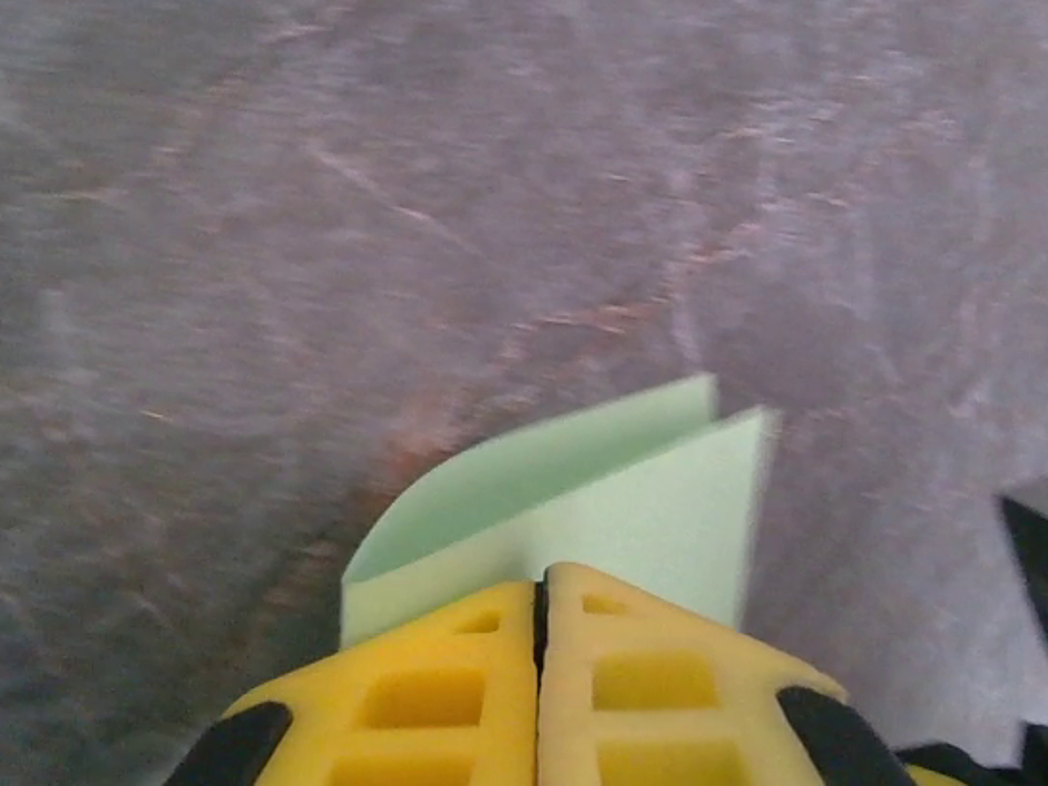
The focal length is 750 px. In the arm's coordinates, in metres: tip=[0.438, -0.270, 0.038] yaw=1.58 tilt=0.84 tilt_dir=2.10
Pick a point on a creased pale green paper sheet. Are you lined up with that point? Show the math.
Creased pale green paper sheet: at (635, 488)
Going straight down, the gripper lands at: (486, 577)
Gap right in the image: about 0.032 m
Gap up in the image: about 0.005 m
Image right, in the arm's axes = (cos(yaw), sin(yaw)) = (cos(1.58), sin(1.58)) = (-0.009, 1.000)
Image up, in the arm's axes = (-sin(yaw), cos(yaw)) = (-1.000, -0.009)
Move = gap right * image right + gap up * image up = 0.032 * (-0.009, 1.000) + 0.005 * (-1.000, -0.009) = (-0.005, 0.032) m
Goal = tip + move = (0.438, -0.270) + (-0.005, 0.032) = (0.433, -0.238) m
Distance to move = sqrt((-0.005)^2 + 0.032^2) = 0.032 m
Lined up (within 0.02 m)? 0.032 >= 0.02, so no
